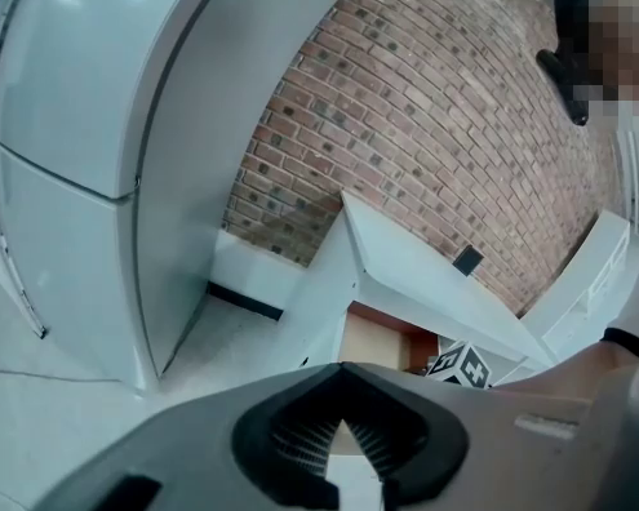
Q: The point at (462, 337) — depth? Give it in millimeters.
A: About 327 millimeters.
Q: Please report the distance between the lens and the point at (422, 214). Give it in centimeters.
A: 79.4 centimeters from the camera.
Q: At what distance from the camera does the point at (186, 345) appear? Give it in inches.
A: The point at (186, 345) sits about 26.4 inches away.
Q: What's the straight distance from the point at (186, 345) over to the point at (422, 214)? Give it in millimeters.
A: About 1154 millimeters.
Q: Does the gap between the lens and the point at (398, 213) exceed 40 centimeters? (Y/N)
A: Y
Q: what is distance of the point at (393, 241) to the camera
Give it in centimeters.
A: 45.9 centimeters.
